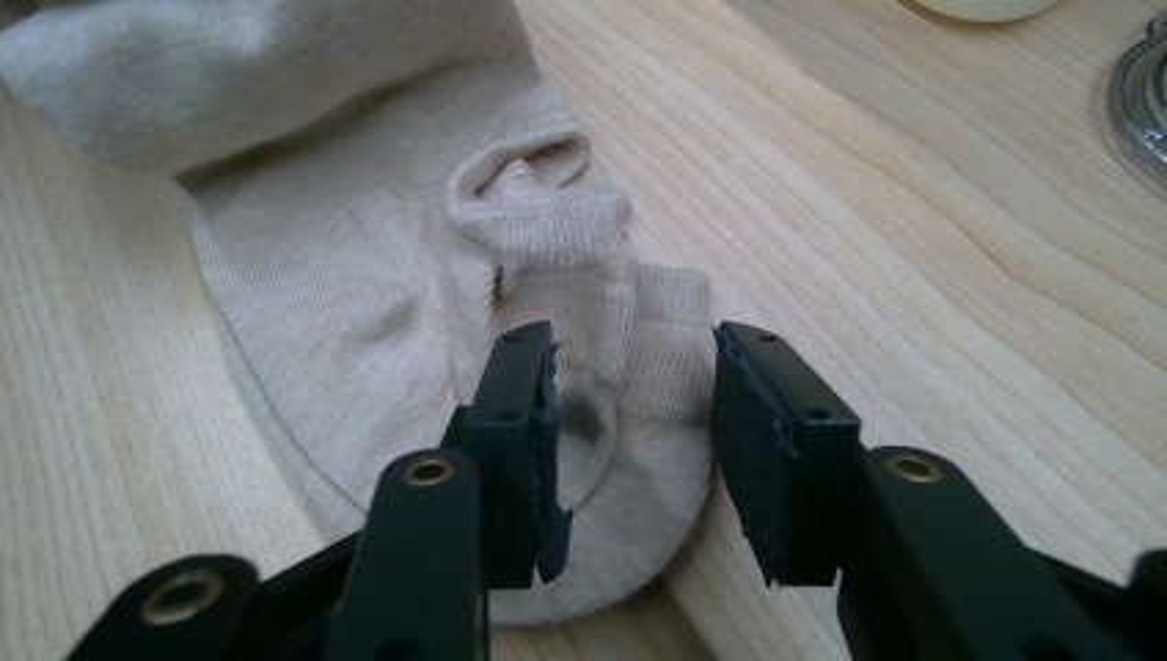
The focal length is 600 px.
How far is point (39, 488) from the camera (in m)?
0.110
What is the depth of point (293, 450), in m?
0.111
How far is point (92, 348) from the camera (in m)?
0.123
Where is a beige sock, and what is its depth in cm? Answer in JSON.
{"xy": [405, 210], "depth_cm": 12.0}
